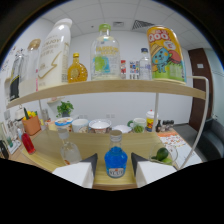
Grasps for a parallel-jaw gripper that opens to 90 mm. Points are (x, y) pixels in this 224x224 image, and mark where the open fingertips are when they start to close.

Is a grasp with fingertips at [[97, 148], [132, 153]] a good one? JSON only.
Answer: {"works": true}

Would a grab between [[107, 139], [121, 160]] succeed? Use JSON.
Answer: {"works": true}

